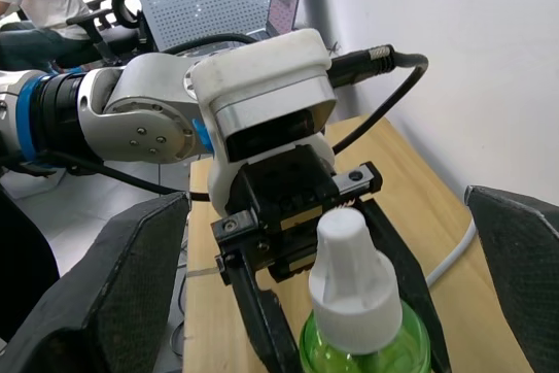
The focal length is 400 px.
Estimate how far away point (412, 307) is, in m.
0.153
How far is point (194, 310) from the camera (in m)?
0.382
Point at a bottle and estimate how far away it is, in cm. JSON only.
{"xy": [364, 345], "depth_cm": 11.8}
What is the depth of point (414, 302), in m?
0.153
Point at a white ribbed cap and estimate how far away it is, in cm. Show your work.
Location: (353, 286)
Edge pixels: (339, 209), (365, 353)
Size in the image = √((365 − 339)² + (353 − 209)²) = 146 px
Real size ≈ 4.4 cm
Distance = focal length × real size / size in the image = 400 × 4.4 / 146 = 12.1 cm
